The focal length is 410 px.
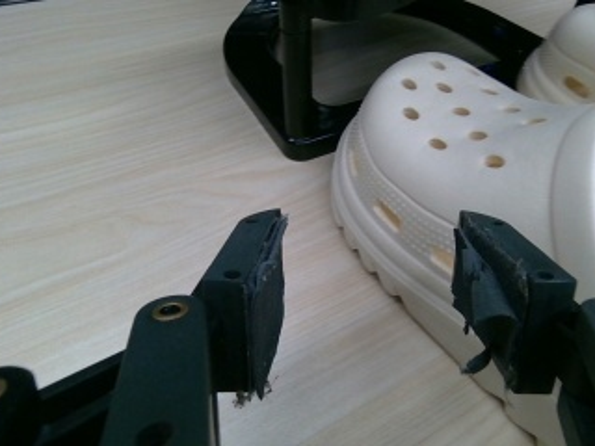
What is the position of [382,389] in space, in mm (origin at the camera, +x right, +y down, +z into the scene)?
(35, 68, 162)

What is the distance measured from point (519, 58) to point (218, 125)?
0.249 m

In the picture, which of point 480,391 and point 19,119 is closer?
point 480,391

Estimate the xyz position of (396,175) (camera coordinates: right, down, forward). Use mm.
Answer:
(43, -21, 173)

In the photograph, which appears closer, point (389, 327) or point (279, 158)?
point (389, 327)

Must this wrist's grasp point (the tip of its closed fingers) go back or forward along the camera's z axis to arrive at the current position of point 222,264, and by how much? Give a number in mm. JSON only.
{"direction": "back", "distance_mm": 33}

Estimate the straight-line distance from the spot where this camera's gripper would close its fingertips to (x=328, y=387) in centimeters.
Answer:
7.9

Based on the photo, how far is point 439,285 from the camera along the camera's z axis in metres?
0.160

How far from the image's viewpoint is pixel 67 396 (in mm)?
65

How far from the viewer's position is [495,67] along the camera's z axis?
1.007 feet

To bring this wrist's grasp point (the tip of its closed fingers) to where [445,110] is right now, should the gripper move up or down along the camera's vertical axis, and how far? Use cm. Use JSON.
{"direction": "up", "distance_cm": 6.0}

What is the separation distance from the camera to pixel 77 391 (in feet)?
0.217

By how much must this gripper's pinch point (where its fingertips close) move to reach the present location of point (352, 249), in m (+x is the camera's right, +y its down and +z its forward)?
(0.008, 0.006, 0.097)

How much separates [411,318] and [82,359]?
14.2 centimetres

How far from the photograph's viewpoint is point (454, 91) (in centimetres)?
19.0

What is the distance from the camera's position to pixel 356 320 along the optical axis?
18.3cm

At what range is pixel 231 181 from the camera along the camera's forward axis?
246 mm

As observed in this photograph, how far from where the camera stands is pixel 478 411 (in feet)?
0.503

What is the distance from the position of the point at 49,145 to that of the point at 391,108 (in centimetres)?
22.0

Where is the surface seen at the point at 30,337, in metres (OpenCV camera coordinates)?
(-0.114, 0.049, 0.185)

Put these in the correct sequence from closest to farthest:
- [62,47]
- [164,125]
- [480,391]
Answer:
[480,391], [164,125], [62,47]

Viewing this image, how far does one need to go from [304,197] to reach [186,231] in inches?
2.63

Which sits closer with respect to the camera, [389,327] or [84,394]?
[84,394]

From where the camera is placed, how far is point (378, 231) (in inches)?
7.27

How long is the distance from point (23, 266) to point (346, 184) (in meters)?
0.164

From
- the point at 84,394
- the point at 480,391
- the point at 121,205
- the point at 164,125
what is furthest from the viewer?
the point at 164,125

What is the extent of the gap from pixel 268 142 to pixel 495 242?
20.4 cm
